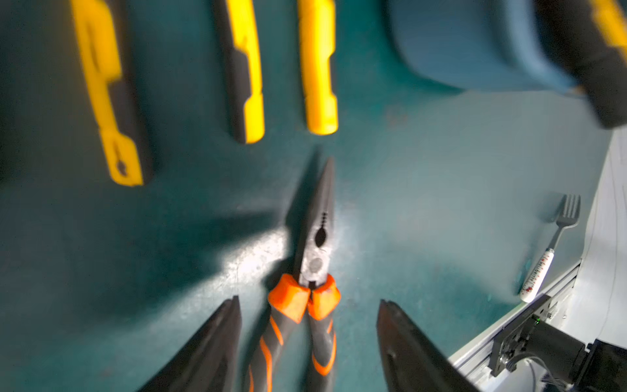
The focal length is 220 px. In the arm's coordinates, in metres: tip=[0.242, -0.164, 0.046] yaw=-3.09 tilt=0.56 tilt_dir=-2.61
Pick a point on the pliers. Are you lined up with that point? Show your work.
Pliers: pixel (305, 290)
Going straight down, the gripper lands at: (280, 272)
Gap right in the image ≈ 0.011 m
Gap up in the image ≈ -0.009 m
Image right, in the arm's axes = (cos(yaw), sin(yaw)) = (cos(-3.09), sin(-3.09)) = (-0.999, -0.052)
Image up, in the arm's axes = (-sin(yaw), cos(yaw)) = (0.052, -0.999)
Move = gap right × image right + gap up × image up = 0.011 × (-0.999, -0.052) + (-0.009) × (0.052, -0.999) = (-0.011, 0.008) m
New position = tip + move = (0.242, -0.164) + (-0.011, 0.008) = (0.231, -0.156) m
Distance to move = √((-0.011)² + 0.008²) = 0.014 m
Lined up (within 0.02 m)? 0.014 < 0.02, so yes
